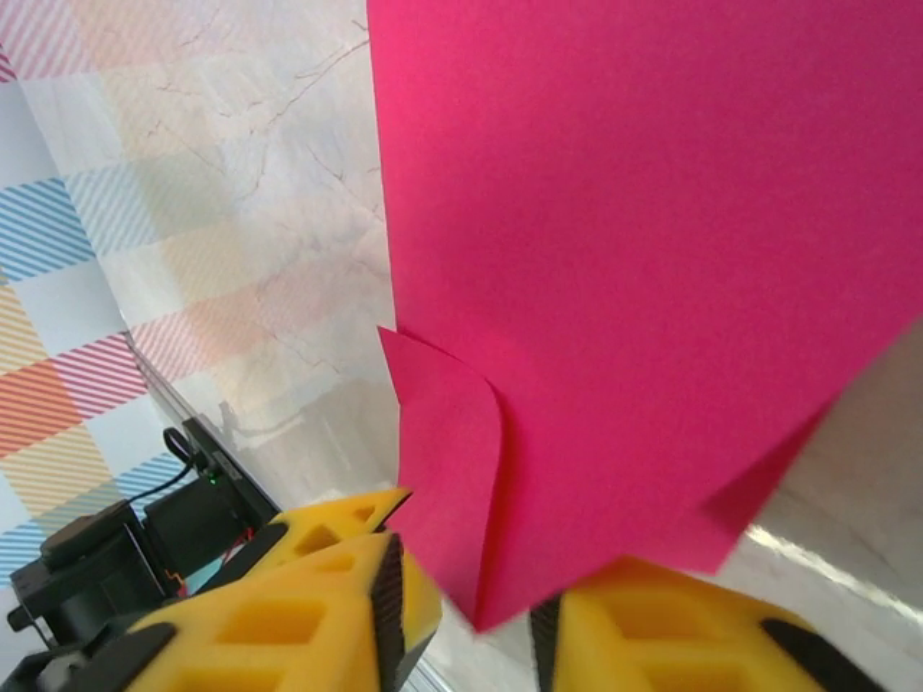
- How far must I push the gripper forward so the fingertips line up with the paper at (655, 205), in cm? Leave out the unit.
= 0.8
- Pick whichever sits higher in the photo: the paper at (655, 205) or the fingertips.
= the paper at (655, 205)
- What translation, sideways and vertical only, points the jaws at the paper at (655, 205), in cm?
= 2.5 to the right / 5.6 up
